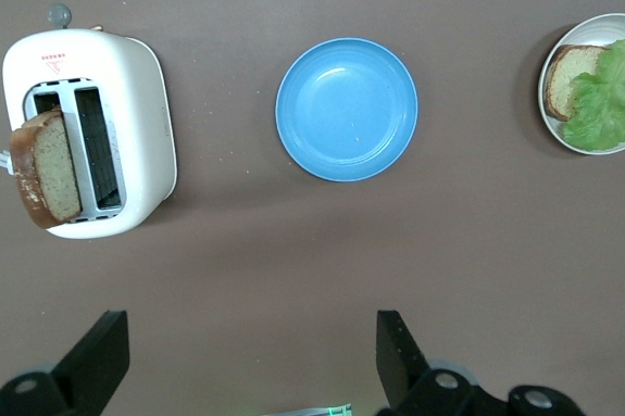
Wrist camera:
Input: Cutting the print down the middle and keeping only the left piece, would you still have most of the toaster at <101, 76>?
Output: yes
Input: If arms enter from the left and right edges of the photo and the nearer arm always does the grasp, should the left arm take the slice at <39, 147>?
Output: yes
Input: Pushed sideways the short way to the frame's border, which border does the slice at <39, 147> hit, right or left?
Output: left
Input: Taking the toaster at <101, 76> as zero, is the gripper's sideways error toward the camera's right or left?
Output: right
